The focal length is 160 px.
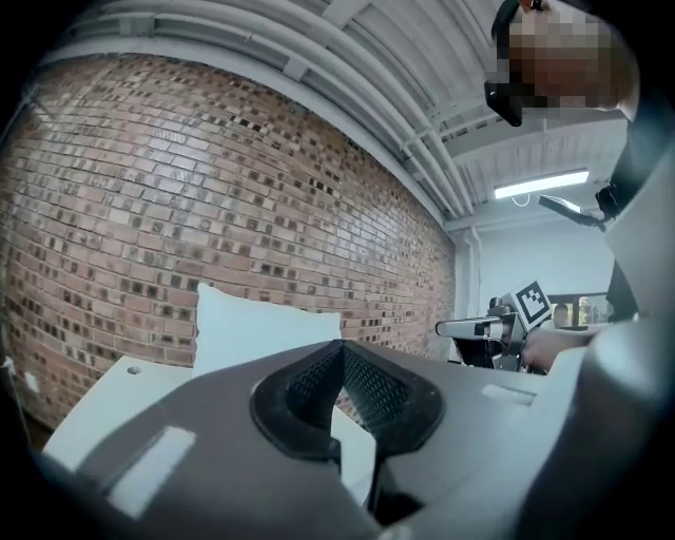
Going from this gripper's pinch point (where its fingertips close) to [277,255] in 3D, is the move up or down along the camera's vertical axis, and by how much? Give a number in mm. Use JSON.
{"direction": "up", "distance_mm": 99}

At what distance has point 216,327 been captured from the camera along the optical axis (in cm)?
47.9

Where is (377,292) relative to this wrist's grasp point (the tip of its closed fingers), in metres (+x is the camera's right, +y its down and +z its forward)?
(0.268, 0.145, 1.028)

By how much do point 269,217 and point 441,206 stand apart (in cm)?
278.3

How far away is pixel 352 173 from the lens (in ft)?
3.495

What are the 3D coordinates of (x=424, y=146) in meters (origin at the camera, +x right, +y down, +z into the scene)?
(0.773, -1.088, 1.144)

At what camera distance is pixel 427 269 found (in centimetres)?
177.1

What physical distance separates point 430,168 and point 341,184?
1308 millimetres

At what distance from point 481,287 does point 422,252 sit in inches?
65.66

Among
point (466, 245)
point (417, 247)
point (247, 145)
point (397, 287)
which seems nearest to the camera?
point (247, 145)

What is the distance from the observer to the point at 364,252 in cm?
108.0

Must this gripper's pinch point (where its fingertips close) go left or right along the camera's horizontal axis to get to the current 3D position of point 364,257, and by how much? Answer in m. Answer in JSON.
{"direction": "right", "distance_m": 0.163}

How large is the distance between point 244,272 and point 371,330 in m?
0.905

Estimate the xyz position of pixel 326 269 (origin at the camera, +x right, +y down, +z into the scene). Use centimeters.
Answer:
(-7.2, 2.2, 87.9)

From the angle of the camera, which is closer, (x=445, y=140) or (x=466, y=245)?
(x=445, y=140)

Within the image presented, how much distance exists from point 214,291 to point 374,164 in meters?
1.470

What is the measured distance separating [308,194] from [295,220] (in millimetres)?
182

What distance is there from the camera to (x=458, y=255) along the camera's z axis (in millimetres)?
2802

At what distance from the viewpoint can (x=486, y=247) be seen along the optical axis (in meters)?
2.233

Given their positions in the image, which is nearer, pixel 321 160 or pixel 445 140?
pixel 321 160

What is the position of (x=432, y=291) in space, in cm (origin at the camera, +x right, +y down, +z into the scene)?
(120.1, 33.5, 186.1)

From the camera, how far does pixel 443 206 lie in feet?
7.793

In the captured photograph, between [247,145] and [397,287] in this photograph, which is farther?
[397,287]

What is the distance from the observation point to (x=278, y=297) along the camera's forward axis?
2.317 ft

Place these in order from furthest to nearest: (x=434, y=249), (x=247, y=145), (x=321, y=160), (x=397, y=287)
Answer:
(x=434, y=249), (x=397, y=287), (x=321, y=160), (x=247, y=145)

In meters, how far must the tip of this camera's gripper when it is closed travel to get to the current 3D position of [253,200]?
0.760

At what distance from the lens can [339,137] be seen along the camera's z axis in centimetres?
100.9
